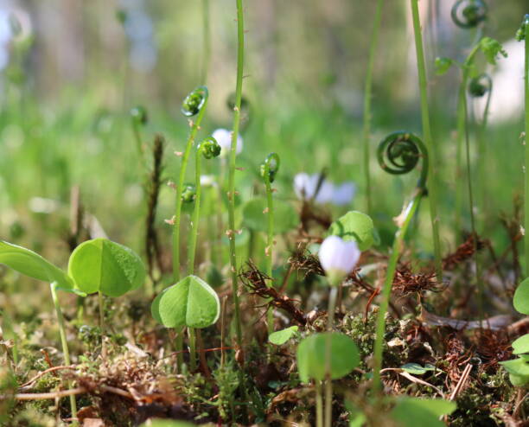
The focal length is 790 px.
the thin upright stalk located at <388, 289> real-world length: 46 mm
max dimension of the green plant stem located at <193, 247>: 56 mm
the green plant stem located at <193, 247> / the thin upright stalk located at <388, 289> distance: 53 mm
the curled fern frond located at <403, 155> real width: 14 mm
